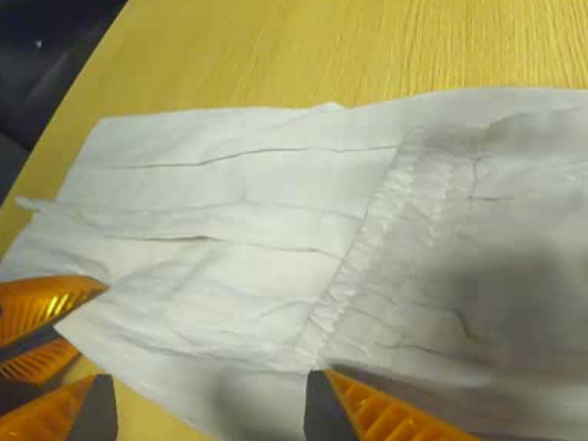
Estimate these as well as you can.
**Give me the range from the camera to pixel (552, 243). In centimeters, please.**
About 19.0 cm.

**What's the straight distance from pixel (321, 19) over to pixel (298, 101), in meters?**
About 0.103 m.

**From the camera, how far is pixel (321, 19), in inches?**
About 15.3 in.

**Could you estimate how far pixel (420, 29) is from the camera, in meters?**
About 0.324 m.

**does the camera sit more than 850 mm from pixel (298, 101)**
Nope.

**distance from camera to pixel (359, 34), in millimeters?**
About 357 mm.

